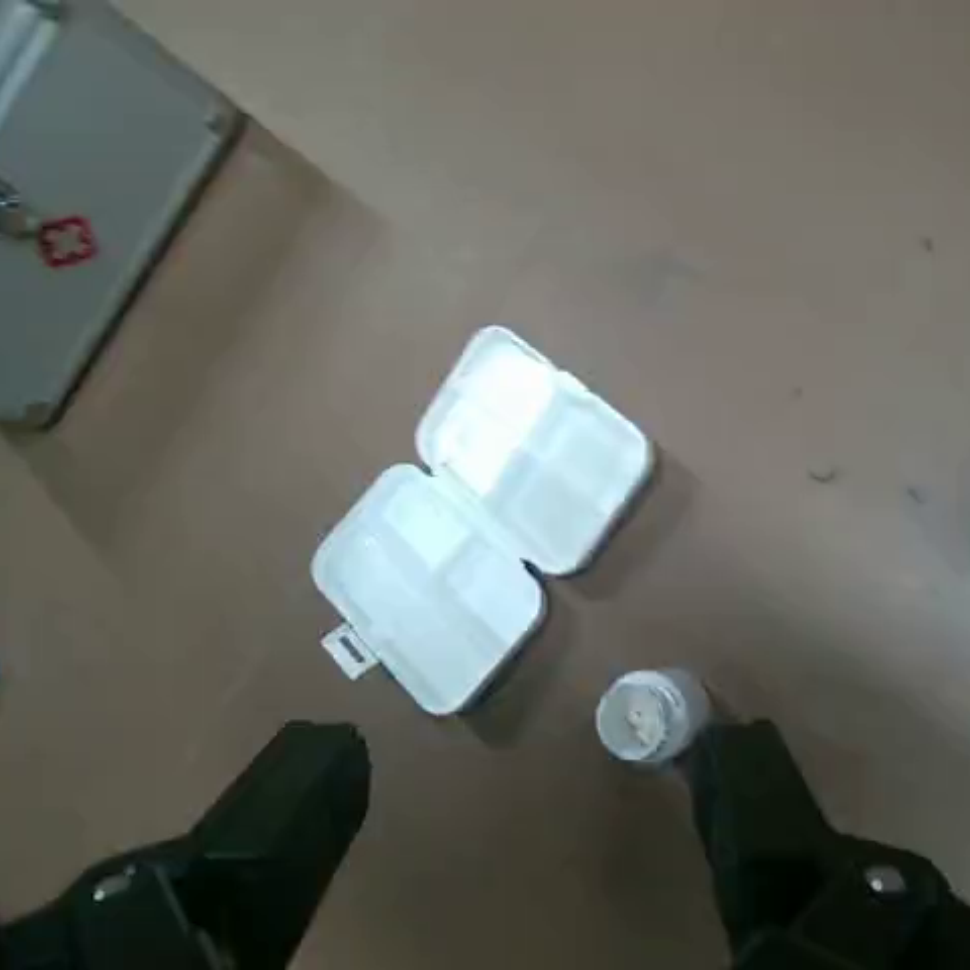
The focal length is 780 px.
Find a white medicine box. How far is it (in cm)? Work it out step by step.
Position in the image: (538, 465)
Edge pixels: (378, 657), (580, 382)
Size in pixels = √((580 − 378)² + (657 − 382)²) = 341 px
Actual size ≈ 15.4 cm
Distance from the camera = focal length × actual size / size in pixels = 780 × 15.4 / 341 = 35.2 cm
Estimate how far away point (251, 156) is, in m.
0.484
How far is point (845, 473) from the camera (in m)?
0.312
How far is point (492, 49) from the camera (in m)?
0.423
